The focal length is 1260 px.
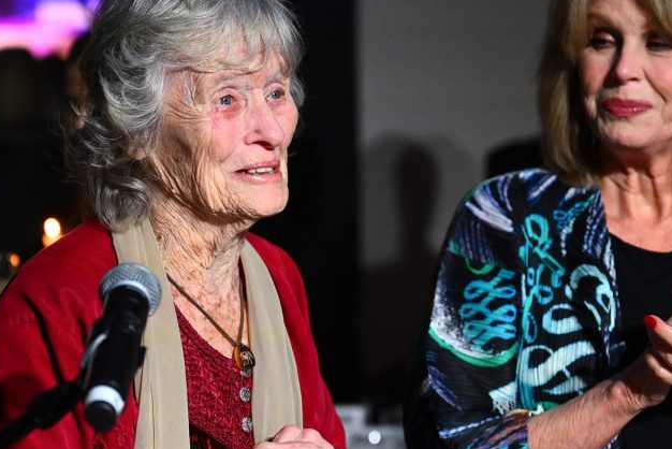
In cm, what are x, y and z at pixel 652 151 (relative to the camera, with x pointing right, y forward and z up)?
(56, 221, 13)

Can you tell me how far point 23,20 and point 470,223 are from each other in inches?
133

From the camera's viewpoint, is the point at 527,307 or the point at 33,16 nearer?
the point at 527,307

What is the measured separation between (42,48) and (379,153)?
1.41m

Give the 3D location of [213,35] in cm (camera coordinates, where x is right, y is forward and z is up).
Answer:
(-18, 186, 28)

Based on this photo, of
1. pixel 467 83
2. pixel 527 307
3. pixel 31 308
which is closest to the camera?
pixel 31 308

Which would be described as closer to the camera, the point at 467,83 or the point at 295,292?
the point at 295,292

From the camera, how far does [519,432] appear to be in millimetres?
2011

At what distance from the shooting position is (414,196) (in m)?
5.02

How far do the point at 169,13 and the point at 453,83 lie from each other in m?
3.28

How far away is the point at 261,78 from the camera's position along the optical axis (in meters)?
1.90

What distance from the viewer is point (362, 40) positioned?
5.04 metres

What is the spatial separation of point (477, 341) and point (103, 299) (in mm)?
870

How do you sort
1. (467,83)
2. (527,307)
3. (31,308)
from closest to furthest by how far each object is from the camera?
(31,308), (527,307), (467,83)

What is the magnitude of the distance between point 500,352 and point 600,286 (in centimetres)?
20

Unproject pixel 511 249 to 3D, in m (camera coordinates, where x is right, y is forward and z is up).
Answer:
(0.30, 2.13, -0.04)

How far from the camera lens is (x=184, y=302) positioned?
1.92 m

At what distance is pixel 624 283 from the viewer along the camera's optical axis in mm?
2131

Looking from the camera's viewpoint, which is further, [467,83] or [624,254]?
[467,83]

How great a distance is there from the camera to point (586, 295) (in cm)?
209

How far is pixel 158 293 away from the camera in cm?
140

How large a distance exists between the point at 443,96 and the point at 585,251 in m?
2.96

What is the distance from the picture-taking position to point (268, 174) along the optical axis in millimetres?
1900
